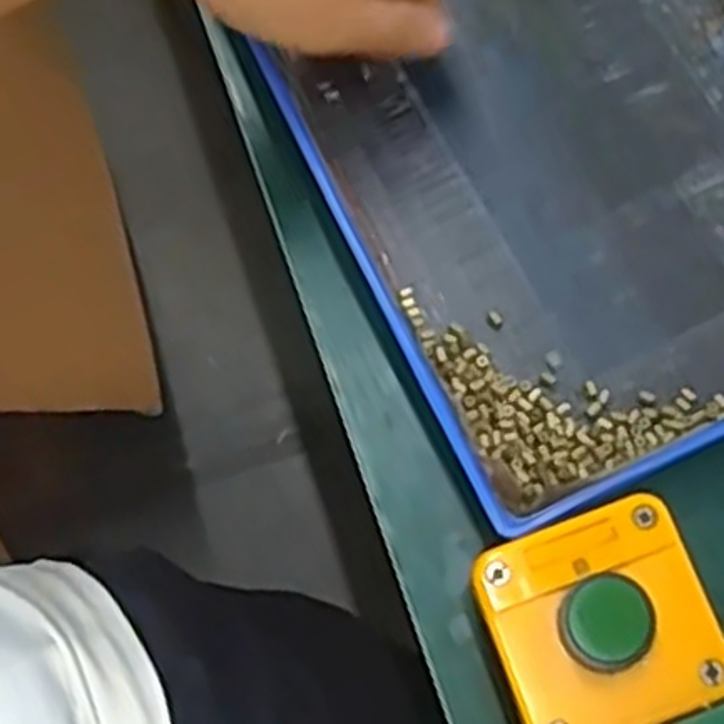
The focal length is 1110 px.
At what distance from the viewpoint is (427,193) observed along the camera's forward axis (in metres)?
0.455

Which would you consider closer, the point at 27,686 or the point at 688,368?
the point at 688,368

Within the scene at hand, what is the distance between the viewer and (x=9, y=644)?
510 mm

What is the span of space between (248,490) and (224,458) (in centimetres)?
4.4

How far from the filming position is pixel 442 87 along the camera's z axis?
0.467 metres

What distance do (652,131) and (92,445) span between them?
2.912ft

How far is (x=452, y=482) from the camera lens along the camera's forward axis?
0.423 m

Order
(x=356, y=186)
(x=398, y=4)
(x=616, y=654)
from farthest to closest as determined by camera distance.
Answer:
(x=356, y=186) > (x=398, y=4) > (x=616, y=654)

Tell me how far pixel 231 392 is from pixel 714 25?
83.1 centimetres

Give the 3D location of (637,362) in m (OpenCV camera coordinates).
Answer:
(0.107, 0.000, 0.423)

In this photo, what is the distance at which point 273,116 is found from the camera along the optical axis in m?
0.447

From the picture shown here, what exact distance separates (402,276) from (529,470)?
94 millimetres

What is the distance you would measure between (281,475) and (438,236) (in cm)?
79.6

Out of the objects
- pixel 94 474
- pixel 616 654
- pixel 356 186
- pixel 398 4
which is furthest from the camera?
pixel 94 474

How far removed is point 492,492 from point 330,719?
0.856ft

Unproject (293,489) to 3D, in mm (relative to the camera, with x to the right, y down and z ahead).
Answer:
(-72, 136, 1208)

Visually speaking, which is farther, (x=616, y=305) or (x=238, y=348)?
(x=238, y=348)

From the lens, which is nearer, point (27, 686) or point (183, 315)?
point (27, 686)

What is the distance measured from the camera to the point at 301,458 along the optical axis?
1210mm

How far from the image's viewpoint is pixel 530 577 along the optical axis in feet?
1.152

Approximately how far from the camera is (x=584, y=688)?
341 mm

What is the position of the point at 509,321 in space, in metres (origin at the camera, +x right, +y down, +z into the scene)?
(0.058, -0.016, 0.432)

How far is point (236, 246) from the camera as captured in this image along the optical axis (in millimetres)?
1219
